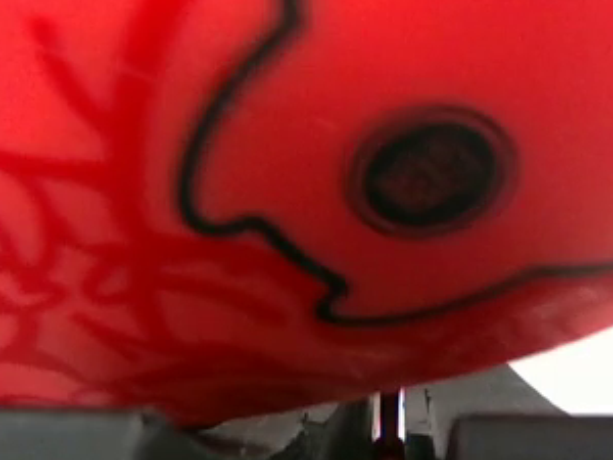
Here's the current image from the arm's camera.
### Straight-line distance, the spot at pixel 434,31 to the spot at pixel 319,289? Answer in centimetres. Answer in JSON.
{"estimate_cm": 2.6}

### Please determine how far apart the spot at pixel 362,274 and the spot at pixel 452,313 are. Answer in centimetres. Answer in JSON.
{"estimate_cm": 1.0}

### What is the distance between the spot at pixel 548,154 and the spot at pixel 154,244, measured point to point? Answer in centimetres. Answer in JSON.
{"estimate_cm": 3.2}

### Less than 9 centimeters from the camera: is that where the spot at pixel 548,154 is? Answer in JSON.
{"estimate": true}

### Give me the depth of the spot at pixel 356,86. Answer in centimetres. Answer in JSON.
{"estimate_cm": 5.5}

